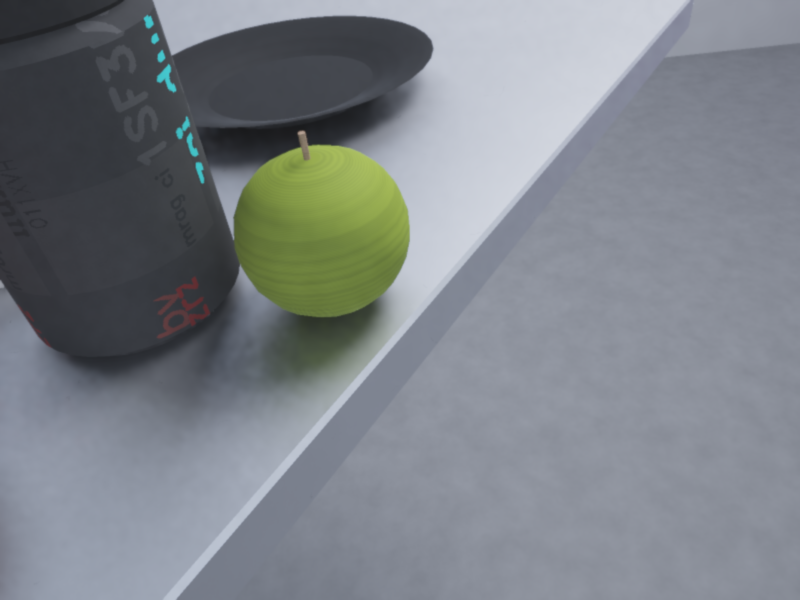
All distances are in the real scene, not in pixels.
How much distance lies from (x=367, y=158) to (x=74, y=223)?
0.10m

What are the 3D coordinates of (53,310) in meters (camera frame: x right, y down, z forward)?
(-0.127, 0.004, 0.227)

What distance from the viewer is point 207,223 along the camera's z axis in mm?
243

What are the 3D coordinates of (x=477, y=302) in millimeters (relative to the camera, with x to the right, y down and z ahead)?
(207, 7, 1646)

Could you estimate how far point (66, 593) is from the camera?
175 millimetres

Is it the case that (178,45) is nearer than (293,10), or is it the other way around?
(178,45)

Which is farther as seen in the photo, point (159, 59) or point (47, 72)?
point (159, 59)

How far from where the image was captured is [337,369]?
0.757ft

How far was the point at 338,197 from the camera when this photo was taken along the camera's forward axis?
213 mm

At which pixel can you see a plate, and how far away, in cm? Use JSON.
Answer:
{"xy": [298, 69], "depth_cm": 47.1}

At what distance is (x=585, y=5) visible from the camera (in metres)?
0.53

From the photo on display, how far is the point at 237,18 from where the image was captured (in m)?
0.61

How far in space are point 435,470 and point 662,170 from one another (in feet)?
4.50

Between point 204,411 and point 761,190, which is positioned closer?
point 204,411

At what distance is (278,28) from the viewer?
1.676 feet

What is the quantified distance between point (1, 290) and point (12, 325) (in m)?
0.03

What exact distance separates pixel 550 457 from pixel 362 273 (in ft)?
3.73

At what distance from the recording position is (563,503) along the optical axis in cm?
117.8
